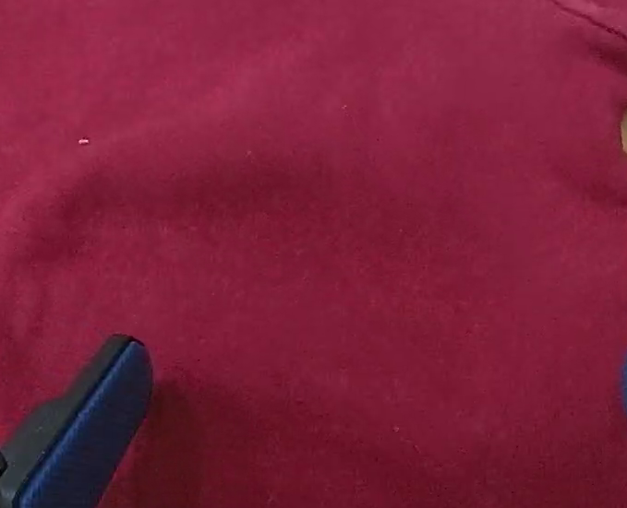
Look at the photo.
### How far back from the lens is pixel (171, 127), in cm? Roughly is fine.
17

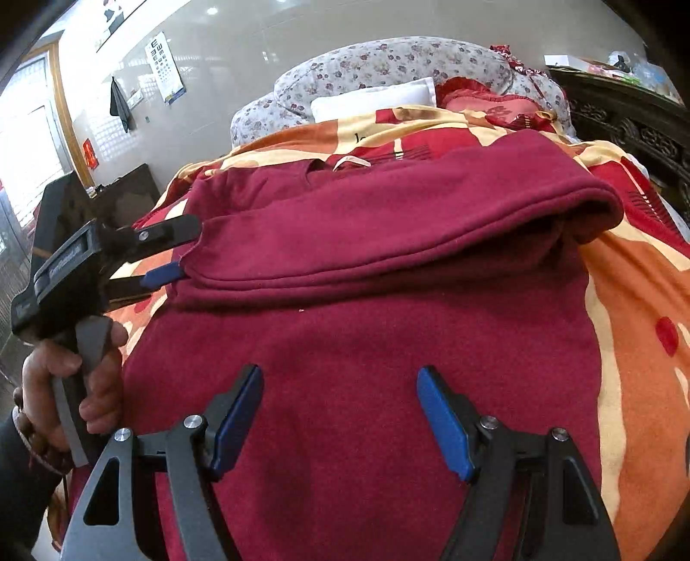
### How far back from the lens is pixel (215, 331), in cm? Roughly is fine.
18

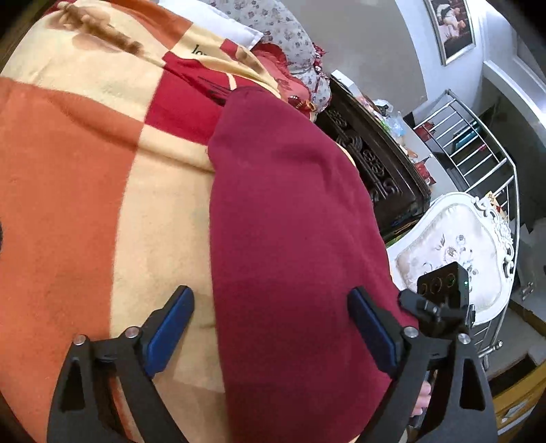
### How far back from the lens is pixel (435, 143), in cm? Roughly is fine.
166

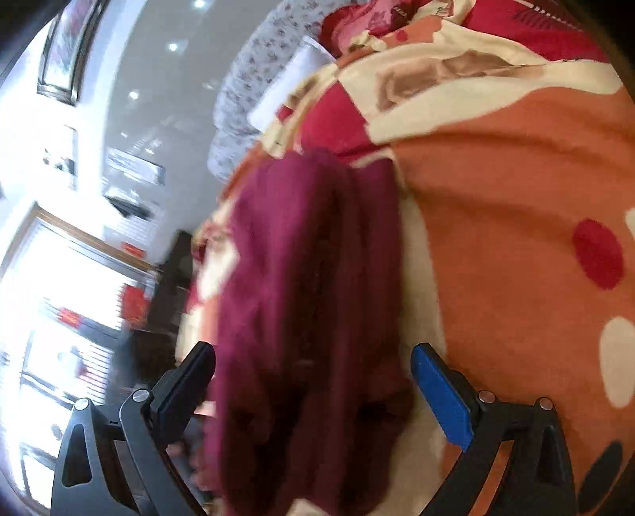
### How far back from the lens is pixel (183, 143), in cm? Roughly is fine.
117

